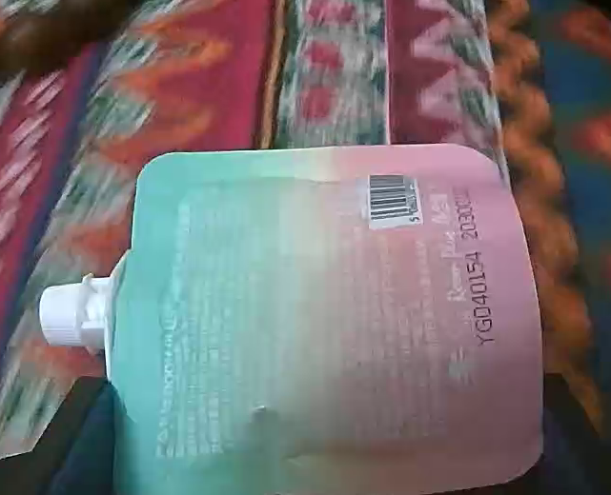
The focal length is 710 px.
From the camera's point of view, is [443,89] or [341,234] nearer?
[341,234]

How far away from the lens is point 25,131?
17.6 centimetres

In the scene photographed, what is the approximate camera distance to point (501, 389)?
3.65 inches

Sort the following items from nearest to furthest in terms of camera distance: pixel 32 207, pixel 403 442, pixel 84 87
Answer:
pixel 403 442
pixel 32 207
pixel 84 87

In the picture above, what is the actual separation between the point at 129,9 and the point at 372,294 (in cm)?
14.4

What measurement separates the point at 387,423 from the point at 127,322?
40 millimetres

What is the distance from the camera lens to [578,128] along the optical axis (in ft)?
0.536

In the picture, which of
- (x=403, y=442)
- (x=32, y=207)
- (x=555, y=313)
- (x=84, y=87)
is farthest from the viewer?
(x=84, y=87)

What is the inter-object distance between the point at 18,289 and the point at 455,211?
98 mm

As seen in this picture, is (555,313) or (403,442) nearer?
(403,442)

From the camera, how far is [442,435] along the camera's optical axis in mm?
92

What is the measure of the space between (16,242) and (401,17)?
118 millimetres

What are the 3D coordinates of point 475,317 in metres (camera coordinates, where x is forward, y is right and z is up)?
(0.095, 0.023, -0.010)

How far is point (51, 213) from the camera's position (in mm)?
160

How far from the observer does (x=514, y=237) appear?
0.101m

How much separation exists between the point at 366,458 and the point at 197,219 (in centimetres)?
4.4

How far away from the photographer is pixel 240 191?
0.110 metres

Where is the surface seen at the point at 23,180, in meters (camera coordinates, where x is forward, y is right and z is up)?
(0.167, -0.070, 0.016)

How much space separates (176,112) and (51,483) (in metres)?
0.116

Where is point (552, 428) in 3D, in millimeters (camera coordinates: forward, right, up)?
(89, 33, -25)

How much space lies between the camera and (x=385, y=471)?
0.092 metres

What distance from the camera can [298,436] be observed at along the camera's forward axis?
0.305 feet

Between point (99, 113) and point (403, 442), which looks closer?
point (403, 442)
